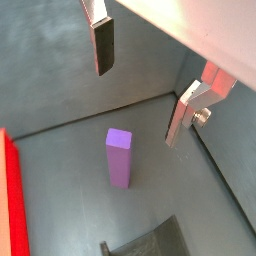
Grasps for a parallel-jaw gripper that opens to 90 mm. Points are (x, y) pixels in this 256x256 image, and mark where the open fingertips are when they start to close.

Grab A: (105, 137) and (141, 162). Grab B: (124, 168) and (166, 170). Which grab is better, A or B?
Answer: A

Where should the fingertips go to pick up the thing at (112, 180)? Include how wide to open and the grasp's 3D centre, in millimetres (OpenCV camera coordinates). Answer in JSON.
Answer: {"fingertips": [[100, 150], [139, 156]], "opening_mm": 60, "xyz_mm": [-7, 27, 233]}

